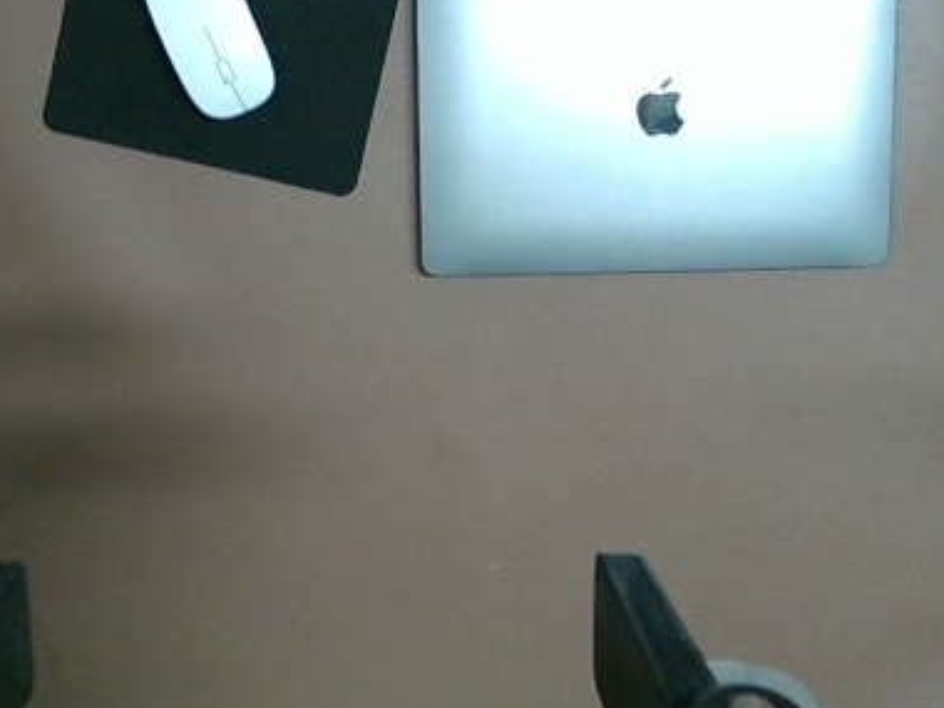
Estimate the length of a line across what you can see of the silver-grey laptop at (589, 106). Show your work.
Physical size: about 30.2 cm
Endpoints: (417, 109), (891, 101)
Size in pixels = sqrt((891 - 417)^2 + (109 - 101)^2) = 474 px
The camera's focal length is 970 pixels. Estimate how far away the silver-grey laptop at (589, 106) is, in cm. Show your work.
Depth = focal length * physical size / size in pixels = 970 * 30.2 / 474 = 61.8 cm
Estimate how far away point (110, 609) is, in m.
0.66
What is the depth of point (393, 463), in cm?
64.3
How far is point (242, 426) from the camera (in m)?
0.64
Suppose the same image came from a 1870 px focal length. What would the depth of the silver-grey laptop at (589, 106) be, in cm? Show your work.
Depth = focal length * physical size / size in pixels = 1870 * 30.2 / 474 = 119.1 cm
